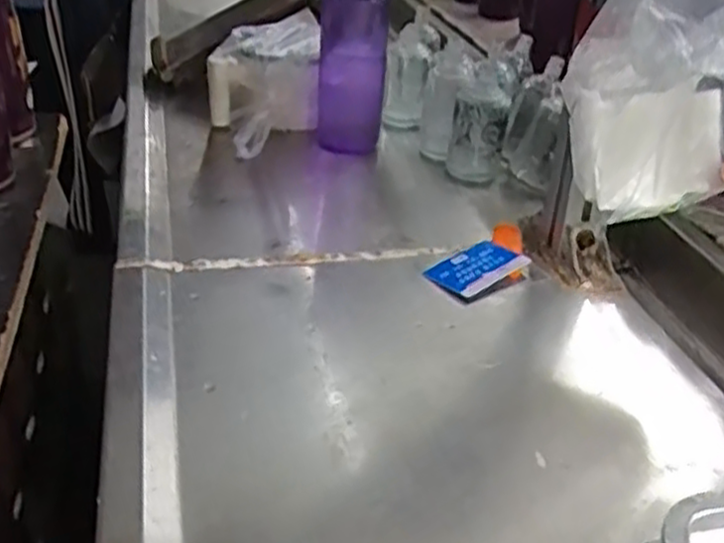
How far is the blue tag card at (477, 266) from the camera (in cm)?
68.0
